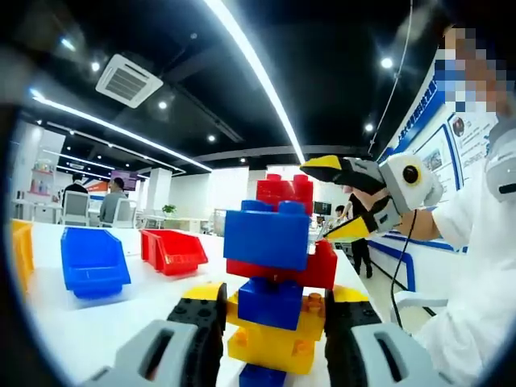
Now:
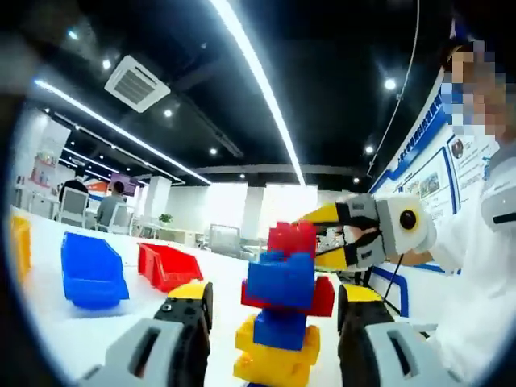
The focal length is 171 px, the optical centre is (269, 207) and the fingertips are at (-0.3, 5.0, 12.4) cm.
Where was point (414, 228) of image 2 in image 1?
[417, 181]
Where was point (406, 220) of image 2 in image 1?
[409, 174]
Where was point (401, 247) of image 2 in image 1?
[411, 201]
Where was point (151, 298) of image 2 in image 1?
[154, 282]
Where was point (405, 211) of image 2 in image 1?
[407, 167]
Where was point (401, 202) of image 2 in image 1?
[402, 160]
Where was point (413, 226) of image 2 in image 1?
[416, 179]
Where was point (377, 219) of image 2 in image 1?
[383, 181]
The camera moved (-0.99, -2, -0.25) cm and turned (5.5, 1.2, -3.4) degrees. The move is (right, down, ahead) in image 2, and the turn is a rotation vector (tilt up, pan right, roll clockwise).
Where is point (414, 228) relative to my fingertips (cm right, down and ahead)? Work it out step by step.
In image 1: (417, 181)
Lens distortion: too large to triangulate
Depth by eye ≈ 14.2 cm
Right of the camera ≈ 16.5 cm
Down from the camera ≈ 2.4 cm
Offset = (right, down, depth) - fingertips = (16.5, 2.4, 14.2) - (-0.3, 5.0, 12.4) = (16.8, -2.6, 1.8) cm
Between the fingers? no
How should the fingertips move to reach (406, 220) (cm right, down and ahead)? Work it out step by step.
In image 1: (409, 174)
Lens distortion: too large to triangulate
Depth by eye ≈ 14.6 cm
Right of the camera ≈ 15.5 cm
Down from the camera ≈ 1.4 cm
Offset = (right, down, depth) - fingertips = (15.5, 1.4, 14.6) - (-0.3, 5.0, 12.4) = (15.8, -3.6, 2.2) cm
Between the fingers? no
